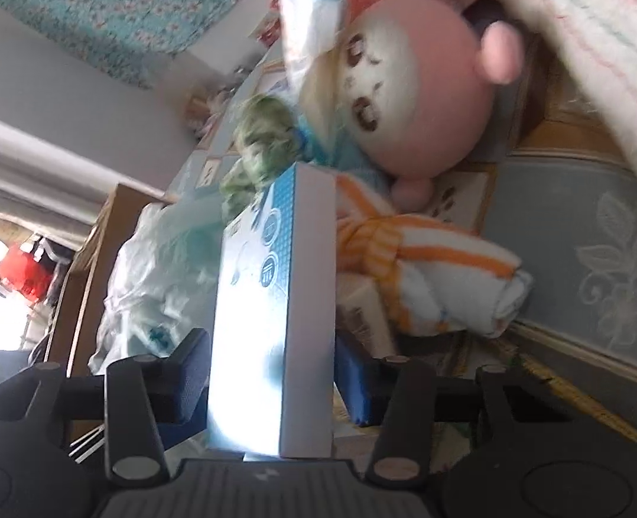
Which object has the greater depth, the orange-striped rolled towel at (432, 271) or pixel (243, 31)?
pixel (243, 31)
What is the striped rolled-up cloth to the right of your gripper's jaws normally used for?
It looks like a towel, which is normally used for drying or wiping things.
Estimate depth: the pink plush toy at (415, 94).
roughly 18.7 cm
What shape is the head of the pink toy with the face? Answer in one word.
Round
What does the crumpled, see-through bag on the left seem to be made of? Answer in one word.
Plastic
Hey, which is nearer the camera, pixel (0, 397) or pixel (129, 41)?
pixel (0, 397)
